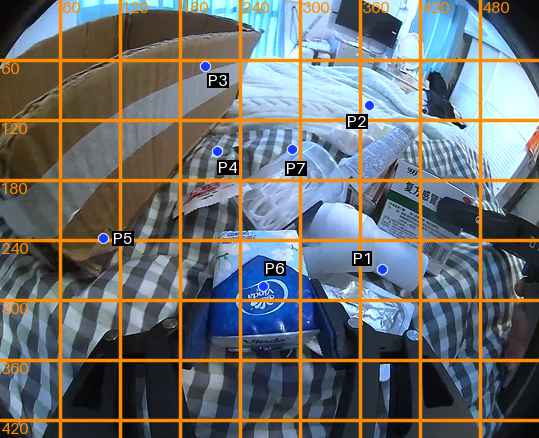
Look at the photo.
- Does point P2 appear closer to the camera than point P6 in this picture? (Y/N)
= N
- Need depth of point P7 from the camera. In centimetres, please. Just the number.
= 17.8
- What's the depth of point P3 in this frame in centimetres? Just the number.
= 11.0
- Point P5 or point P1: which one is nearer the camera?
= point P5
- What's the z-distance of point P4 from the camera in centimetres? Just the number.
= 22.5
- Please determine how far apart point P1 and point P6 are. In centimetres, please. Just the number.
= 9.7
